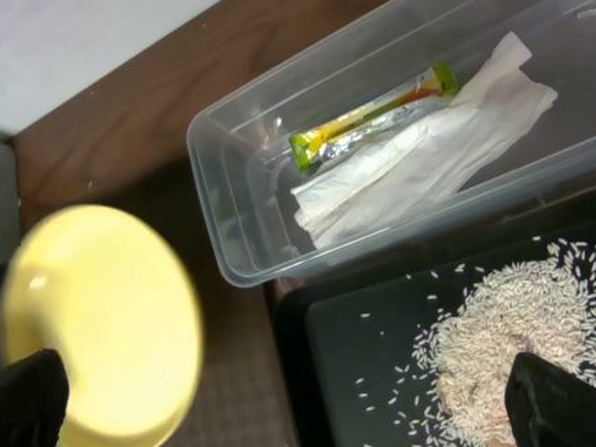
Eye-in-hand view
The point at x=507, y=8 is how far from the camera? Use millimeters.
Depth: 338 millimeters.

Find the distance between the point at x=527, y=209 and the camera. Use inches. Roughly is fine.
About 13 inches from the camera.

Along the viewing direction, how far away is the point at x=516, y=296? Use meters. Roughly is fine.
Around 0.31 meters.

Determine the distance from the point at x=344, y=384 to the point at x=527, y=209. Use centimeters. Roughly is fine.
I get 19 centimeters.

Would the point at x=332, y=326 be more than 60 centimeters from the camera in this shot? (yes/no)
No.

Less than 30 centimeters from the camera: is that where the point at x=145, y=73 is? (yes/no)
No.

